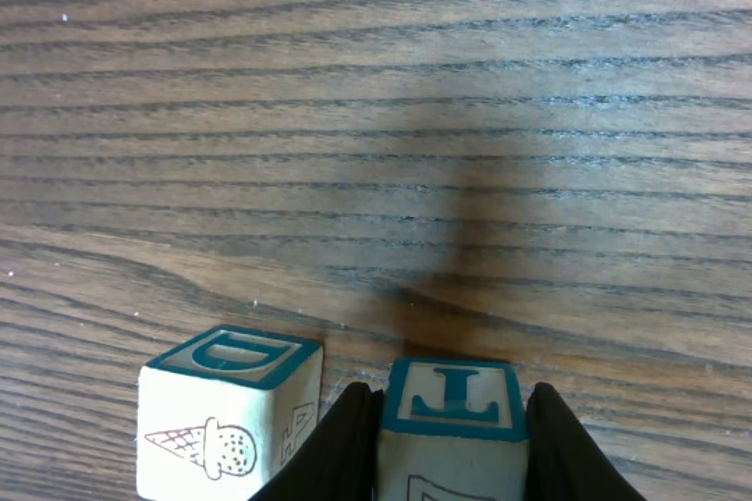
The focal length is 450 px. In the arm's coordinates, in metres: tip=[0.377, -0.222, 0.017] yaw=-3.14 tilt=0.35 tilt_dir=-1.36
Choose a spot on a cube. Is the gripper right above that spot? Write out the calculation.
Cube: pixel (454, 443)
Going straight down, the gripper lands at: (434, 411)
Offset right in the picture ~ 0.005 m
Offset up in the picture ~ 0.004 m
Picture right, in the arm's axes = (cos(yaw), sin(yaw)) = (cos(-3.14), sin(-3.14)) = (-1.000, -0.002)
Picture up, in the arm's axes = (-sin(yaw), cos(yaw)) = (0.002, -1.000)
Move = offset right * picture right + offset up * picture up = 0.005 * (-1.000, -0.002) + 0.004 * (0.002, -1.000) = (-0.005, -0.004) m
Target = tip + move = (0.377, -0.222) + (-0.005, -0.004) = (0.372, -0.226) m
Length of the move = sqrt((-0.005)**2 + (-0.004)**2) = 0.006 m
Lined up (within 0.02 m)? 0.006 < 0.02, so yes
